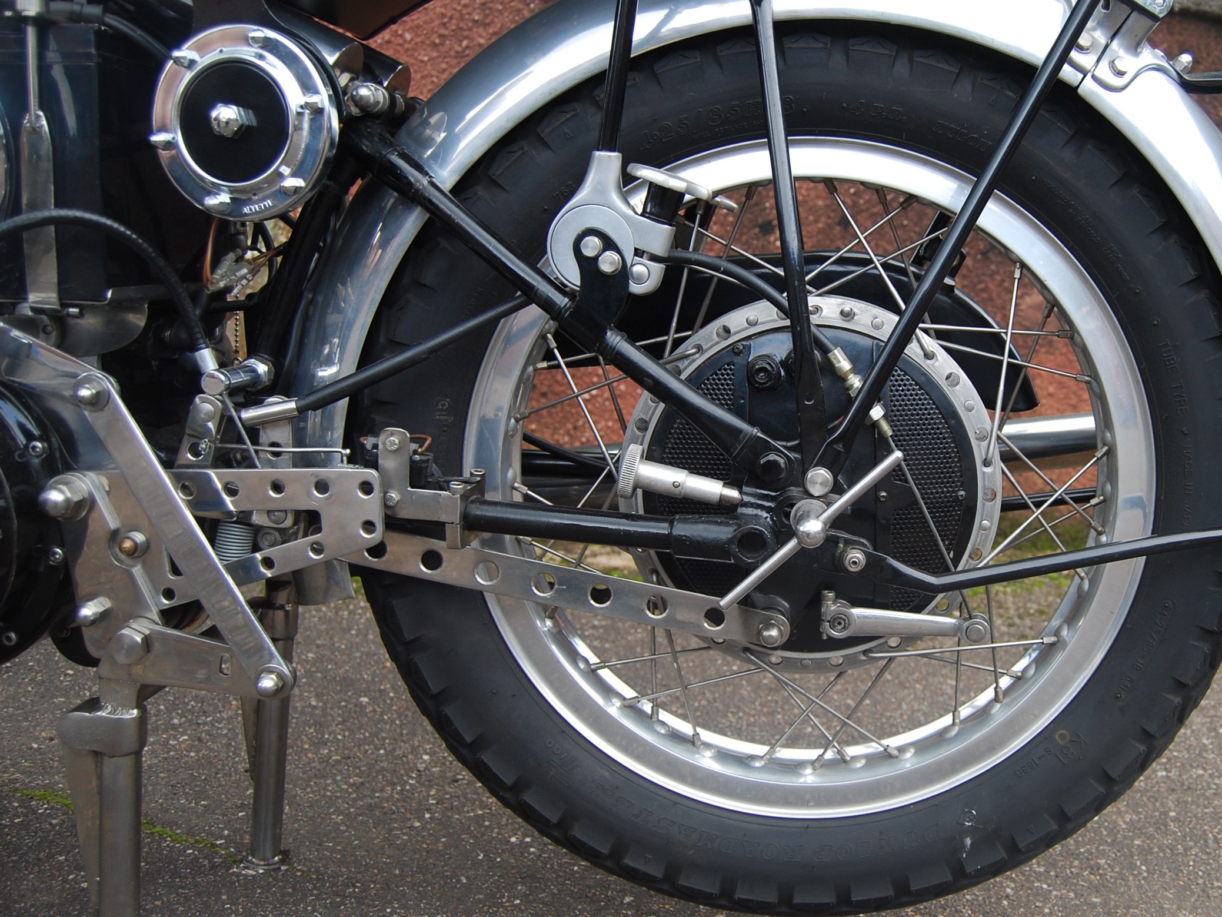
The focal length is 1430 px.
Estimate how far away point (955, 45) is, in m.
1.071
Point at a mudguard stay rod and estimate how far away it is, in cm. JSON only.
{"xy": [786, 201], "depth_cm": 100.9}
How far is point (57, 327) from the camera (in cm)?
108.2
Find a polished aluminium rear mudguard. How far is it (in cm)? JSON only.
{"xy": [883, 2], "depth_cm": 105.3}
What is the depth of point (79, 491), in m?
1.034
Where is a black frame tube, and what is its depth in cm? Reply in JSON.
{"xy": [560, 303], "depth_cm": 104.9}
